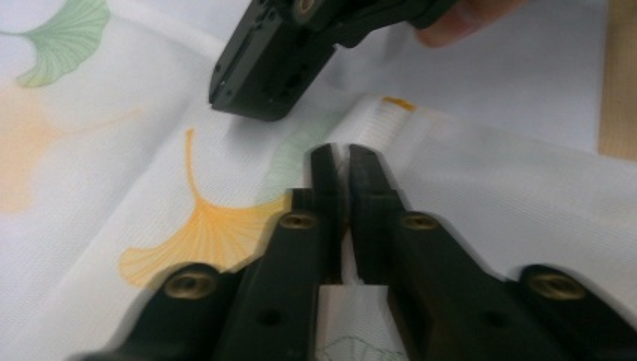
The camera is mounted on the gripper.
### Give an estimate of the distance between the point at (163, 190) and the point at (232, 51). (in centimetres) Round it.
I'd say 5 cm.

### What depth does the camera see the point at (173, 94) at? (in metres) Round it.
Estimated at 0.12 m.

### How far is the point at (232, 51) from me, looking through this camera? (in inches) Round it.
Roughly 4 in.

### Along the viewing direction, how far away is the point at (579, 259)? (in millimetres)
About 93 mm from the camera.

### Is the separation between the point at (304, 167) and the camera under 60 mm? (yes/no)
No

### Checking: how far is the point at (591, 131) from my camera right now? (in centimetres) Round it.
About 12 cm from the camera.

